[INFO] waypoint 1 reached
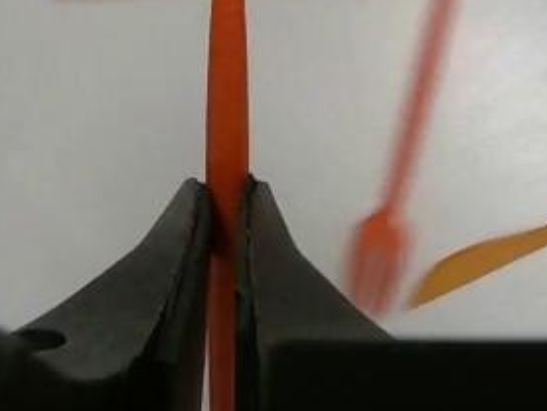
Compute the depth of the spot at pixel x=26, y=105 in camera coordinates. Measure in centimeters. 38.7 centimetres.
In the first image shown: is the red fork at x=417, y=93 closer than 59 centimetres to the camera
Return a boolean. True
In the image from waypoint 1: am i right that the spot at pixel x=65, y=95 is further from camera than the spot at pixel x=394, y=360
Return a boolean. True
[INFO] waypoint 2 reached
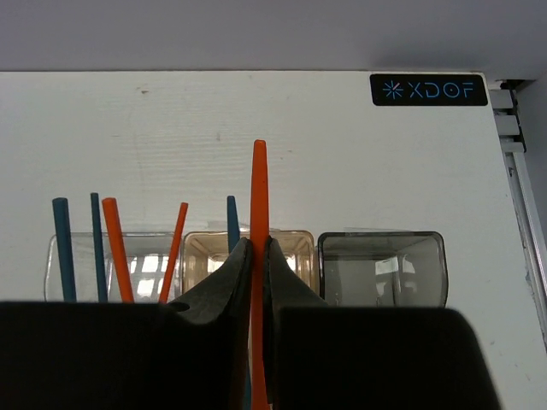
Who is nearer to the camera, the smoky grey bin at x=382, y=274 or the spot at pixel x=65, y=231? The spot at pixel x=65, y=231.
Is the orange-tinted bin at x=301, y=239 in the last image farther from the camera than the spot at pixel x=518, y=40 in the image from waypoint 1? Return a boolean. False
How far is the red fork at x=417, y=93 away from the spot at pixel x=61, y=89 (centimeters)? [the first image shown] 17.5 centimetres.
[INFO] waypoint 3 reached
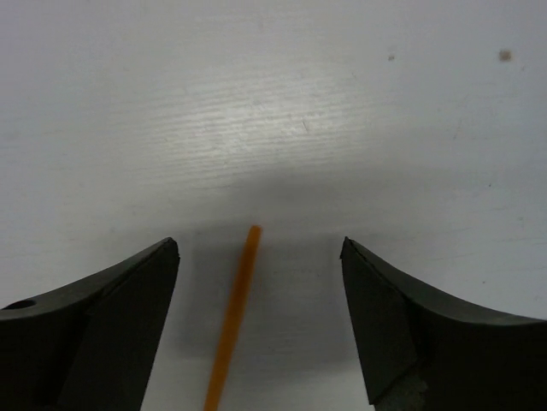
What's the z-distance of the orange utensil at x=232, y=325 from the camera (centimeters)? 18.0 centimetres.
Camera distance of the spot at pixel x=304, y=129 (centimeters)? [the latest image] 16.6 centimetres.
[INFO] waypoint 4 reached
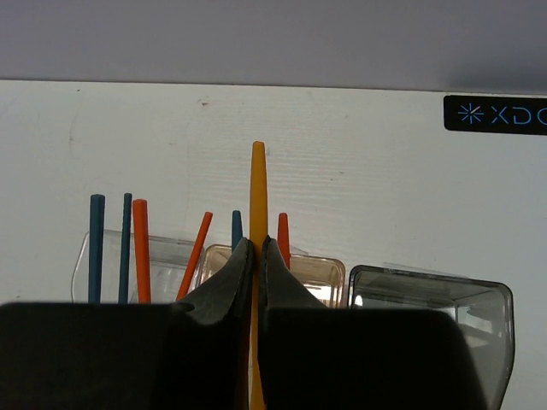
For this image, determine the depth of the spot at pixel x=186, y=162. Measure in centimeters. 29.2 centimetres.
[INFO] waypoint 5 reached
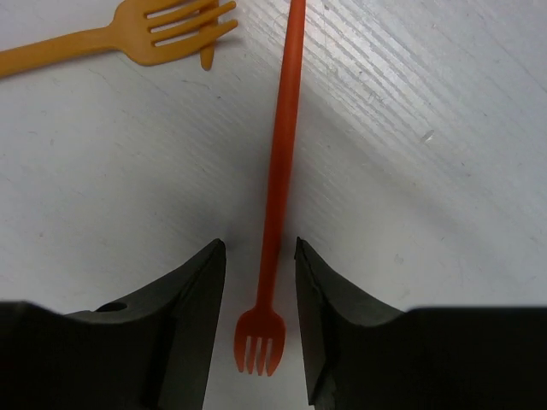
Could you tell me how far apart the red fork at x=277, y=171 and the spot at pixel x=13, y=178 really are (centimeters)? 11.7 centimetres.
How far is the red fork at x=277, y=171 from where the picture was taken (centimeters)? 13.6 centimetres.
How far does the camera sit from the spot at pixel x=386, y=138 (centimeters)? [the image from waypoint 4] 27.3 centimetres.
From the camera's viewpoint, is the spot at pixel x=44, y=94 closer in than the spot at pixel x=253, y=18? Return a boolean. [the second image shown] False
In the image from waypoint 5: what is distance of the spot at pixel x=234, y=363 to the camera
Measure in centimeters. 17.4 centimetres.
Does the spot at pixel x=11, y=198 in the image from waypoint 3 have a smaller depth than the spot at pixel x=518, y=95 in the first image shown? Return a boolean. True
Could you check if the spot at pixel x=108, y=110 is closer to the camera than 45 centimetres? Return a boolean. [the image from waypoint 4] True
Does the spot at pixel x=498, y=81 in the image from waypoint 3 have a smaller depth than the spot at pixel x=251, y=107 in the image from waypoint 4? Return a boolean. True
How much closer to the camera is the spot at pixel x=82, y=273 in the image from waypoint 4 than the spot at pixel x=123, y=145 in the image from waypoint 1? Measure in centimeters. 10.5 centimetres.
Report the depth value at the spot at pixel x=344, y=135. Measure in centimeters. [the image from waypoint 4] 27.9 centimetres.
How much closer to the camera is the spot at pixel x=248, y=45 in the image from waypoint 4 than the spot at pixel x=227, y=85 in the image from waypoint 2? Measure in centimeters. 4.1 centimetres.
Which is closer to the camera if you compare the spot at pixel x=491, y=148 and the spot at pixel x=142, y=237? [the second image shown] The spot at pixel x=142, y=237.
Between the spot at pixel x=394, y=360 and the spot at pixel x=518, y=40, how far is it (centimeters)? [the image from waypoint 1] 33.0 centimetres.
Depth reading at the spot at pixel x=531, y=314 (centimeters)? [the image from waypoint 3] 18.1 centimetres.
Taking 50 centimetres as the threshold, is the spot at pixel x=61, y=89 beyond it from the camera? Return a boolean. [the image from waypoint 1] False
